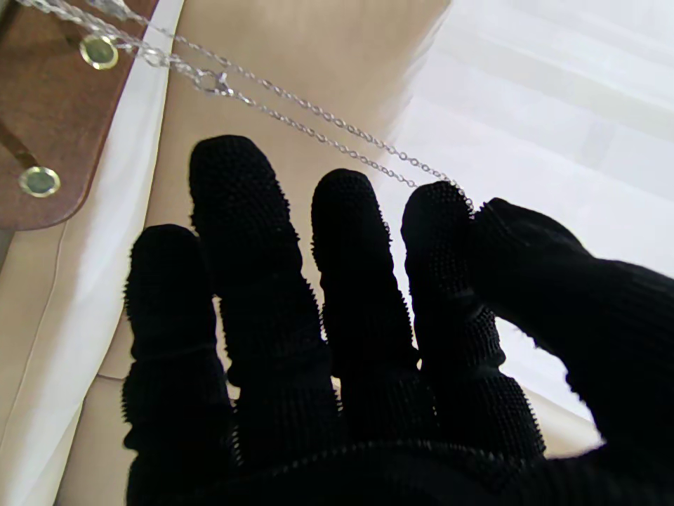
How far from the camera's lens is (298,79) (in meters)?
0.329

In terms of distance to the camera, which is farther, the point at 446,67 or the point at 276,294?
the point at 446,67

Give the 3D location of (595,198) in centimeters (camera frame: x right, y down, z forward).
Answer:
(20.8, -4.4, 29.1)

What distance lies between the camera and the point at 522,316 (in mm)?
70

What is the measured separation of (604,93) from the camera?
0.910 ft

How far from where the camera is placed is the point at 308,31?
0.320 m

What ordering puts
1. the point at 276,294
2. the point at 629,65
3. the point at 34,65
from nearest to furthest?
the point at 276,294 < the point at 34,65 < the point at 629,65

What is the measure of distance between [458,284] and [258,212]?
0.051 m

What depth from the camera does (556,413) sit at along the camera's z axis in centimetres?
34.1

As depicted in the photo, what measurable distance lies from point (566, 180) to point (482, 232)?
0.270m

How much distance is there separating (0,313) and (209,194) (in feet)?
1.504

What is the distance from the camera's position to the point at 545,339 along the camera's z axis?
0.219 ft

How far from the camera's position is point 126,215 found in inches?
15.22

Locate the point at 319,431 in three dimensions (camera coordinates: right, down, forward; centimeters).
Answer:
(-0.4, 3.8, 8.2)

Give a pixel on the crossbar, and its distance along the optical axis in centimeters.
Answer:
(32,106), 14.3 centimeters

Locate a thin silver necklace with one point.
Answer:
(306,108)

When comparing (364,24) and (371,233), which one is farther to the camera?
(364,24)

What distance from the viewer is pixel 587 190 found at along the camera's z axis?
29.1cm

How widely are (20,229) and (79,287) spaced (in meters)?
0.284
